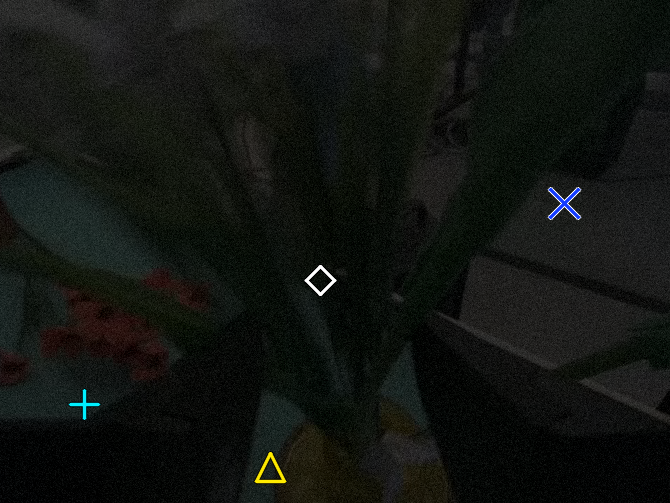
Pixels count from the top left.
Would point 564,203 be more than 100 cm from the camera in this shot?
yes
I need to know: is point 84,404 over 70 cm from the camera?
no
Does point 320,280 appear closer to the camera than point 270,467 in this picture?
yes
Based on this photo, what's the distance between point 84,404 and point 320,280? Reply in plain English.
It comes to 27.3 cm.
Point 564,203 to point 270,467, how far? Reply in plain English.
Roughly 233.3 cm in a straight line.
